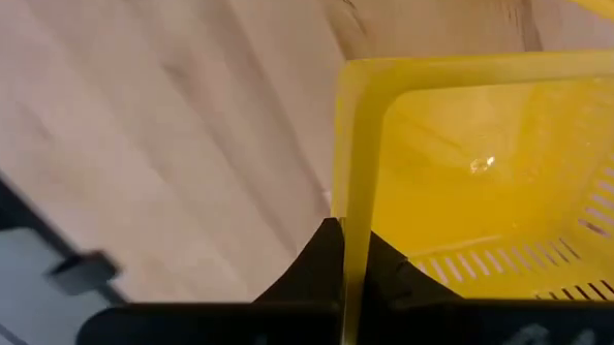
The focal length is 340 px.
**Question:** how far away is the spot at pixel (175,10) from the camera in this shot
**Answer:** about 179 millimeters

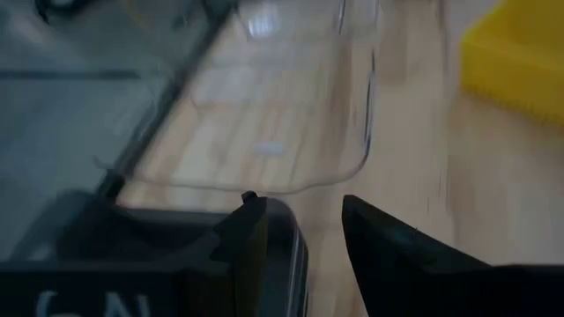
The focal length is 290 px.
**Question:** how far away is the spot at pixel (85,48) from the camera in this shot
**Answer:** about 2540 millimeters

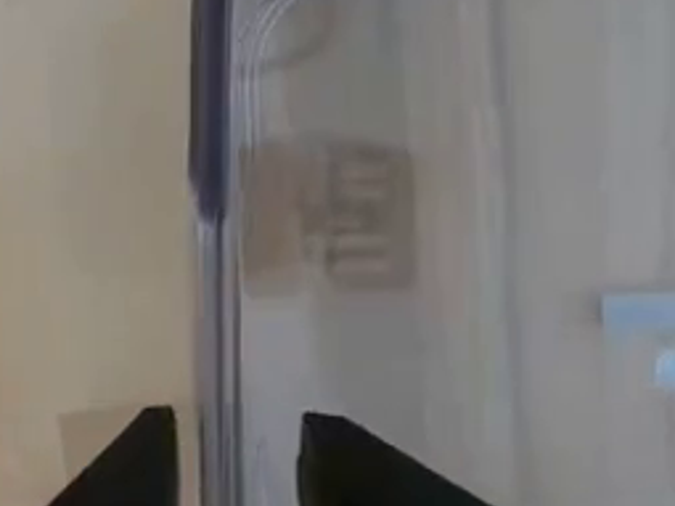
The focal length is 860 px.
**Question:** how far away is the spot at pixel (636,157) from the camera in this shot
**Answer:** about 222 millimeters

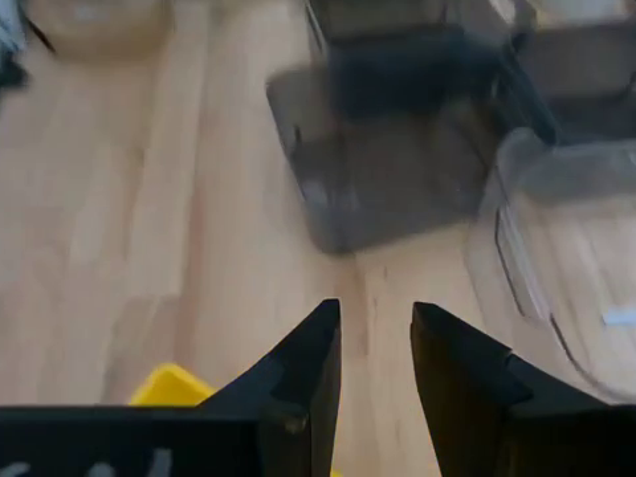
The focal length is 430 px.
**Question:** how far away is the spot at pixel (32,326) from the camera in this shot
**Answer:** about 324 millimeters

